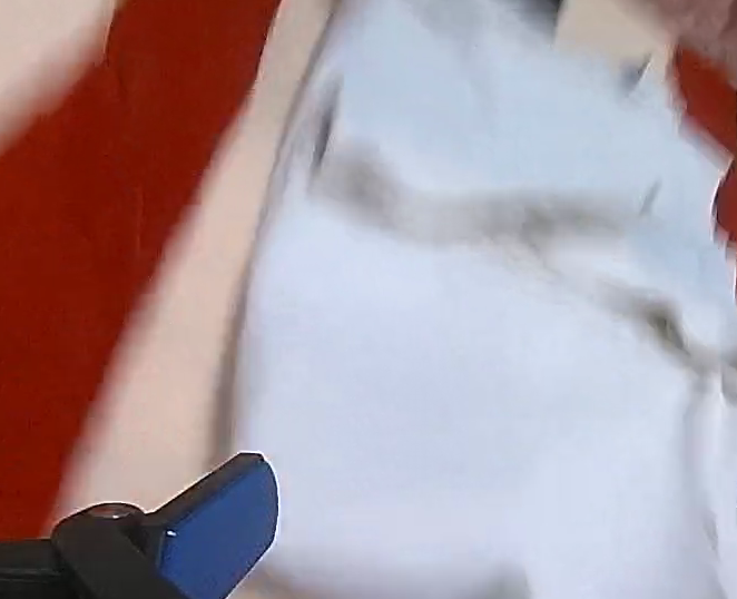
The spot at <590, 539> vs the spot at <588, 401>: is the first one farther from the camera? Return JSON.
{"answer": false}
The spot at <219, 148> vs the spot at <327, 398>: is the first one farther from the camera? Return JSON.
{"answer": true}
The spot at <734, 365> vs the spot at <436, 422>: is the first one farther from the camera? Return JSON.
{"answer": true}
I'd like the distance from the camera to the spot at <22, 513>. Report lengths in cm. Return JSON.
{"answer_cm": 18.9}
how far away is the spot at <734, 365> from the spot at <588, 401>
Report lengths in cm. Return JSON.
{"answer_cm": 11.1}
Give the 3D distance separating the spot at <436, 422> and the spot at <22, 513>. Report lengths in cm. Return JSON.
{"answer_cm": 13.0}
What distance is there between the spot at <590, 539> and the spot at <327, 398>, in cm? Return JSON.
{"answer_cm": 9.6}
